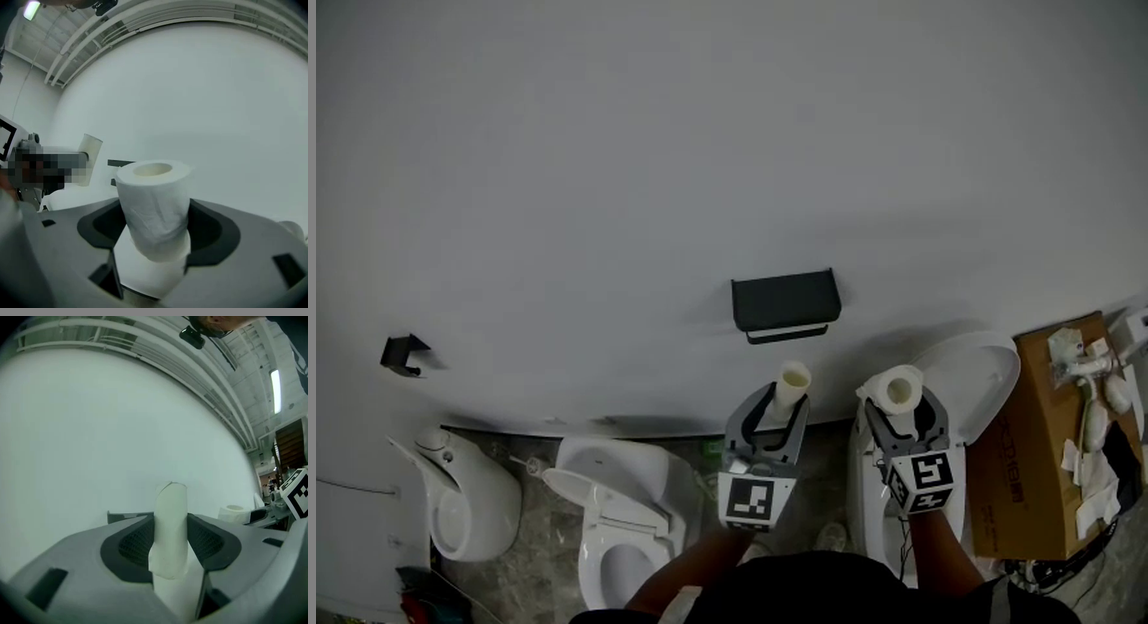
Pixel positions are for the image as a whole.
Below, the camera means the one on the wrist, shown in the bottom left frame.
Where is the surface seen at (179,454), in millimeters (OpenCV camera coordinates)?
(136, -83, 470)

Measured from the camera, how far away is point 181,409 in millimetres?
693

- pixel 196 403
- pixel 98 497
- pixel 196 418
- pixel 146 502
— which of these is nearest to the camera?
pixel 98 497

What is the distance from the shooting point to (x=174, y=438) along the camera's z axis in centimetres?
49.7

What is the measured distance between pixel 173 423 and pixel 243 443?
287.1cm

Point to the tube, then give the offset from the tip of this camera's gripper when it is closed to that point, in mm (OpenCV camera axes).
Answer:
(171, 533), offset (-4, 24, -11)

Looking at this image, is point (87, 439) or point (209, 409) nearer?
point (87, 439)

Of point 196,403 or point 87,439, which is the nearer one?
point 87,439

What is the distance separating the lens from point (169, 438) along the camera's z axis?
18.72 inches

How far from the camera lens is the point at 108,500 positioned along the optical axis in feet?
0.852

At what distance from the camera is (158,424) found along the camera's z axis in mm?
472

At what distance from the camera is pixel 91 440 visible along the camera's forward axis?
0.285 m

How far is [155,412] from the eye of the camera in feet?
1.611

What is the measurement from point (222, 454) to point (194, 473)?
0.624 m

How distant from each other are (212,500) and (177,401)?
89.3cm

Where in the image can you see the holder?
(126, 515)

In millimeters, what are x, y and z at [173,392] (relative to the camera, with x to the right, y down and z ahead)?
(176, -798, 750)

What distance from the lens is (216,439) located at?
0.845 meters

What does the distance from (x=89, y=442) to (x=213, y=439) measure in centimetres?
100.2
